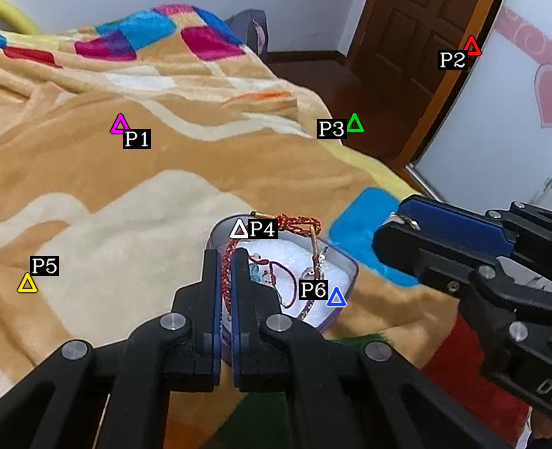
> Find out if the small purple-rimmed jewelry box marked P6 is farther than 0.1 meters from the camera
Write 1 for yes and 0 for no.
1
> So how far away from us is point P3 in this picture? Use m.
~1.550 meters
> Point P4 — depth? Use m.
~0.212 meters
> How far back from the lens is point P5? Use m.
~0.157 meters
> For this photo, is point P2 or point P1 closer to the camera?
point P1
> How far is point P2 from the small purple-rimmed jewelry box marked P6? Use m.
~1.059 meters
